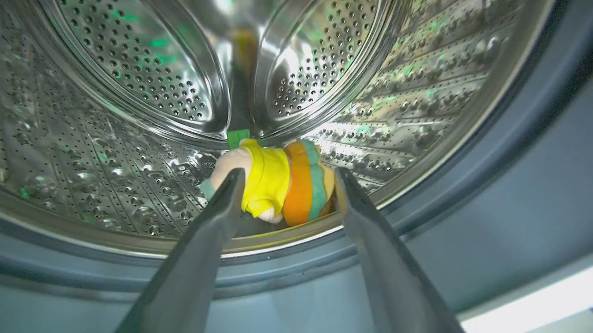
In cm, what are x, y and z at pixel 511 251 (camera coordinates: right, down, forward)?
(12.3, 5.1, 12.2)

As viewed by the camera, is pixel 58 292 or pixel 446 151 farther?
pixel 446 151

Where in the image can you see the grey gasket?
(509, 208)

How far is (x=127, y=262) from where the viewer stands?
0.552ft

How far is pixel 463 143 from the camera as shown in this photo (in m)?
0.16

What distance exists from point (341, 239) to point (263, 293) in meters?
0.08

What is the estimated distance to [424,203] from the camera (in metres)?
0.17

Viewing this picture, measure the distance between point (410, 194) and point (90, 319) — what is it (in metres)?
0.23

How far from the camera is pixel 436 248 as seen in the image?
0.15 metres

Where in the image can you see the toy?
(296,189)

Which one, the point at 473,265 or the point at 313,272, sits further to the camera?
the point at 313,272

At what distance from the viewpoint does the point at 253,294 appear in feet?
0.61

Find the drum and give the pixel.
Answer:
(116, 152)

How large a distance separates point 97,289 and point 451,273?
23.0 cm

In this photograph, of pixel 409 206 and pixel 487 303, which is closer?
pixel 487 303

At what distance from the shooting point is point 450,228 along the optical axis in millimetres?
153

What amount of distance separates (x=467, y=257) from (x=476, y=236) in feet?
0.05

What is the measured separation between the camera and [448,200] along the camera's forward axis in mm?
160

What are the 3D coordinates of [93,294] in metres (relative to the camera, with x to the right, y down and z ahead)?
(-0.130, 0.087, 0.141)

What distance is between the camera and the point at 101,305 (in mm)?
140
